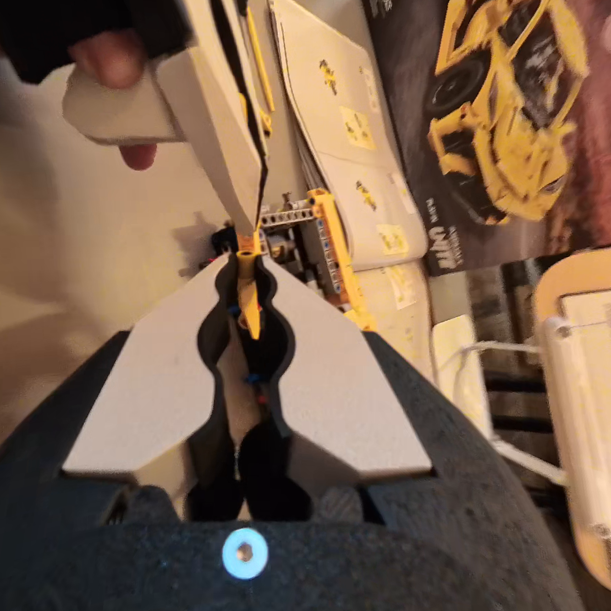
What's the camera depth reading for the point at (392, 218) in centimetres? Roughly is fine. ~42 centimeters.
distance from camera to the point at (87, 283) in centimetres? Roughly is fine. ~17 centimeters.
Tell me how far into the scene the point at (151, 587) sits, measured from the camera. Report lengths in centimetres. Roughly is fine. ~4 centimeters.
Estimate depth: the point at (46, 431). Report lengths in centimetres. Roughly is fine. ~6 centimeters.
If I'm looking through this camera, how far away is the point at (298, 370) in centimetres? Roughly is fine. ~8 centimeters.
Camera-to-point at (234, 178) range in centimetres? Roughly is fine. ~12 centimeters.
